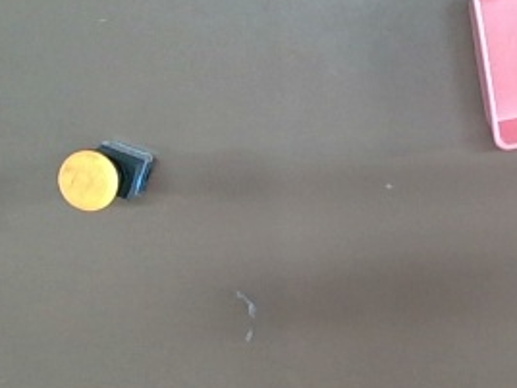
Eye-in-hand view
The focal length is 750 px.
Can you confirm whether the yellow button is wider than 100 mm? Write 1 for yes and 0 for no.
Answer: 0
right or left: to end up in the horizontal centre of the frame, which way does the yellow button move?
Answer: Right.
